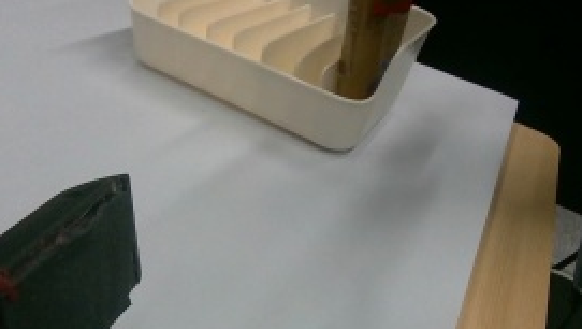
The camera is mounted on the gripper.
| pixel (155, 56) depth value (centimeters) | 39.7 |
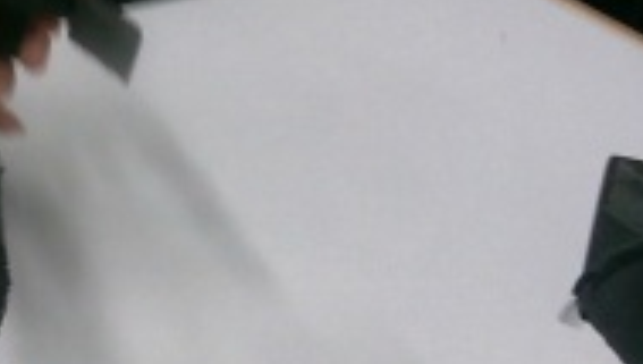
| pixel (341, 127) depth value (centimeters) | 48.5 |
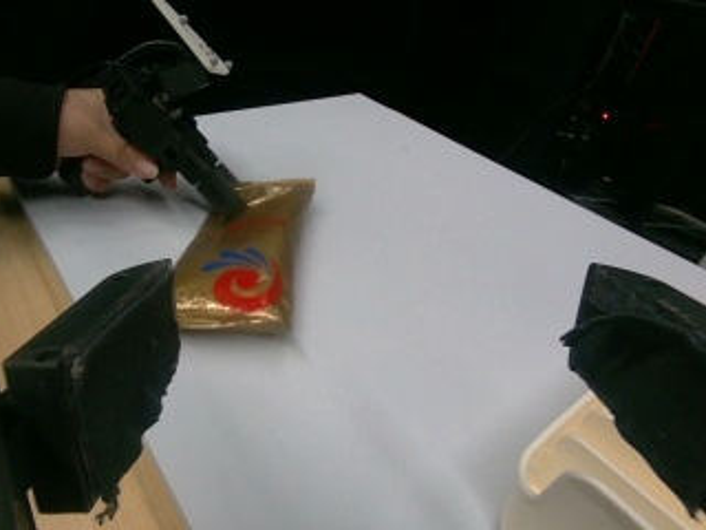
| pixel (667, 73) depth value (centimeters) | 183.4 |
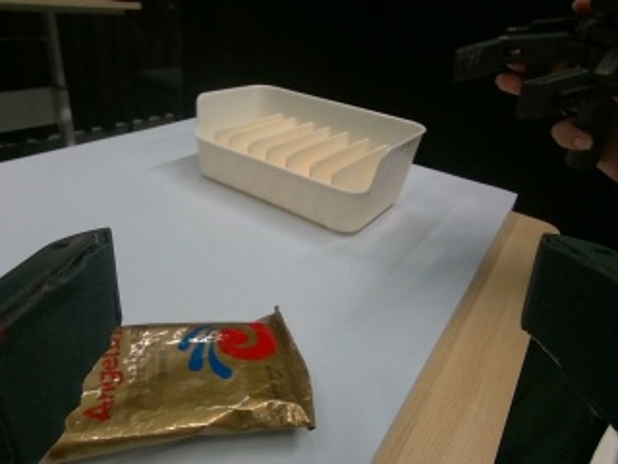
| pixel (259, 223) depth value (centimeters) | 42.1 |
